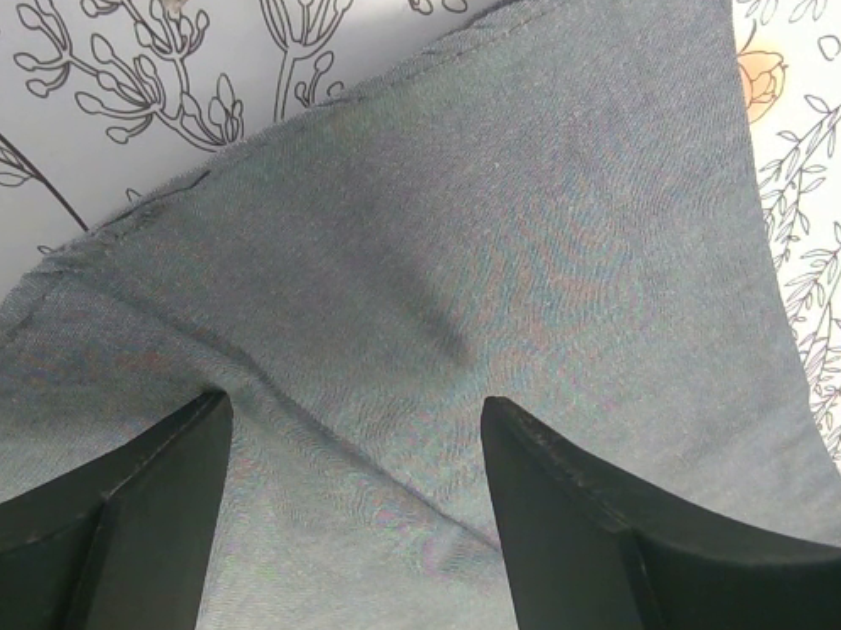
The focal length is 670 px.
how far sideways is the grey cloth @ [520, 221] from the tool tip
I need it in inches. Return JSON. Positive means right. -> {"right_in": 1.4}
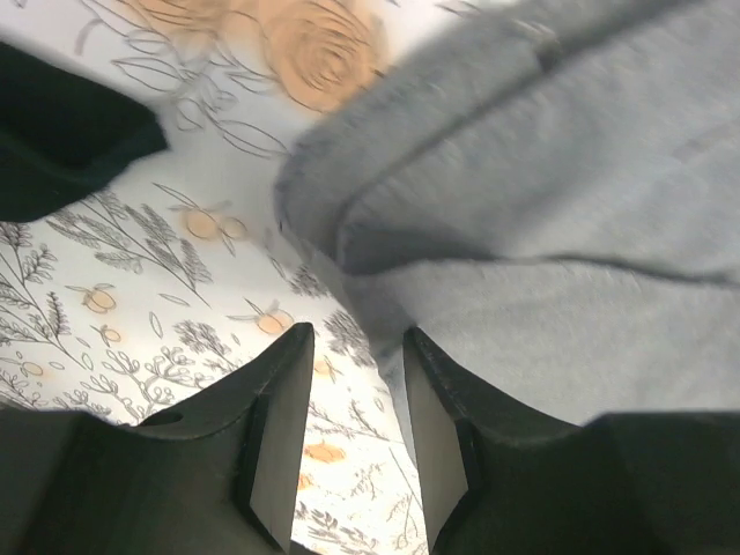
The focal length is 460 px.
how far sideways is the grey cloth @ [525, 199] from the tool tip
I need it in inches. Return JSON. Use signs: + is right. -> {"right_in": 1.9}
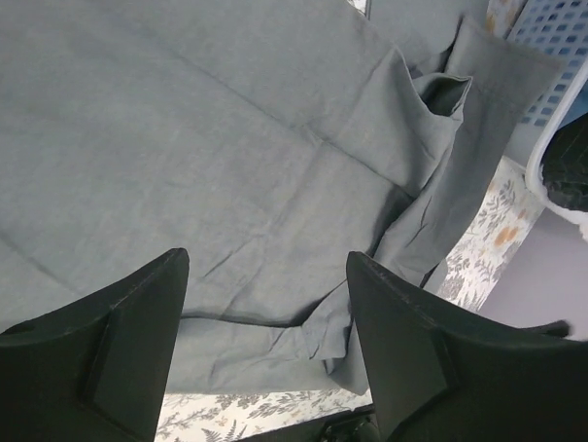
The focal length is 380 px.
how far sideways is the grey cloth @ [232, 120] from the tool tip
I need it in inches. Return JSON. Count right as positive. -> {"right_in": -1.0}
